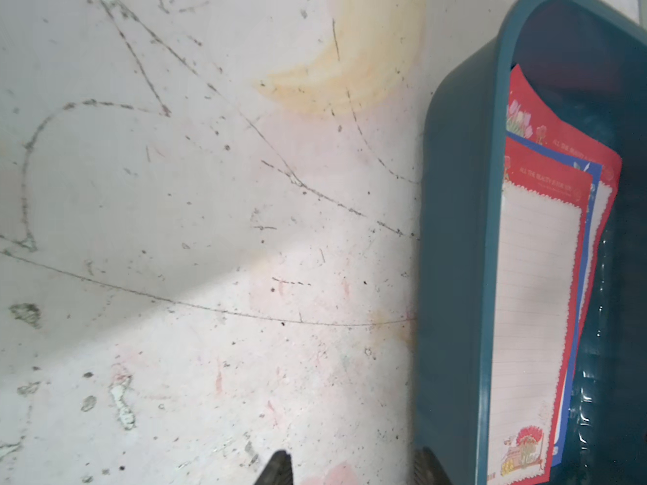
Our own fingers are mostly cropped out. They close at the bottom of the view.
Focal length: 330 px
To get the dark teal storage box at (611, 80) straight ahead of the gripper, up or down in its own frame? Up
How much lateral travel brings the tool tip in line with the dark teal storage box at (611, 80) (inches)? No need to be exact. Right by 7 inches
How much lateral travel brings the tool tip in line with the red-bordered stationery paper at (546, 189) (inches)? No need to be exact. Right by 6 inches
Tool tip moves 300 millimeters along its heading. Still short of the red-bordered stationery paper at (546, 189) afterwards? Nope
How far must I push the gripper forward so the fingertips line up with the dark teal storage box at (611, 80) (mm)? 202 millimeters
